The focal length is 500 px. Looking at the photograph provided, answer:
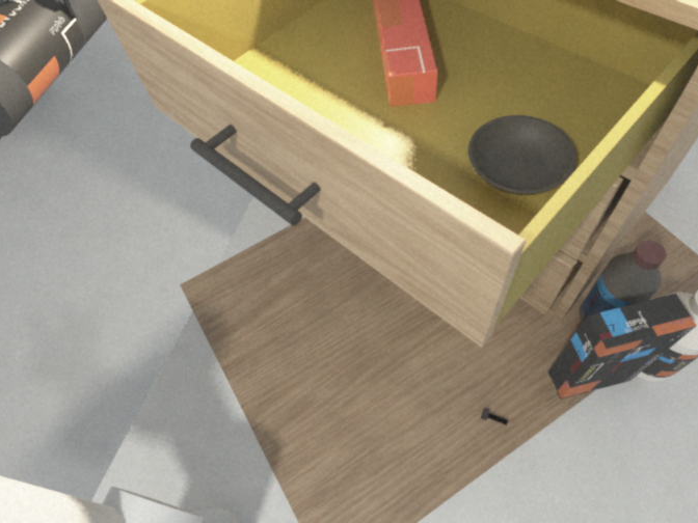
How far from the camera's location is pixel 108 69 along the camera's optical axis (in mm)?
2497

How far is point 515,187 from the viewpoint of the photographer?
0.417 metres

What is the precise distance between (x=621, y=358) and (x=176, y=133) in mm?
2098

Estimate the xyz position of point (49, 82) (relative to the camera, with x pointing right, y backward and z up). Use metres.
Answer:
(-0.347, -0.593, 0.208)

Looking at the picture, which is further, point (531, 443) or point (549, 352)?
point (549, 352)

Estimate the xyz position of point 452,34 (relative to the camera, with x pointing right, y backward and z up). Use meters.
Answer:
(0.111, -0.537, 0.244)

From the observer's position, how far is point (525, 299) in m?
0.669

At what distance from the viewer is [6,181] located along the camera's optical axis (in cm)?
215.7

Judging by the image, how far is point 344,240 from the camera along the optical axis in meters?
0.400

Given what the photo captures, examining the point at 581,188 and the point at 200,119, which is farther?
the point at 200,119

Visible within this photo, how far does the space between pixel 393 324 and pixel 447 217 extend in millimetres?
436

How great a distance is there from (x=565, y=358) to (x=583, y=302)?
125 millimetres

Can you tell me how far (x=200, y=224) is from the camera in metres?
1.936

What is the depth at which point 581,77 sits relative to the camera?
0.485 m

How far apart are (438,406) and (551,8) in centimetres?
46.1

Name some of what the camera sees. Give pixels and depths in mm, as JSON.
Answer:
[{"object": "bowl", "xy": [521, 155], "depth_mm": 435}, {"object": "box", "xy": [619, 345], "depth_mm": 472}, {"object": "bottle", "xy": [626, 280], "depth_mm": 554}]

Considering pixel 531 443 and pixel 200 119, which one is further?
pixel 531 443

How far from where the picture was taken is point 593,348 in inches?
19.54
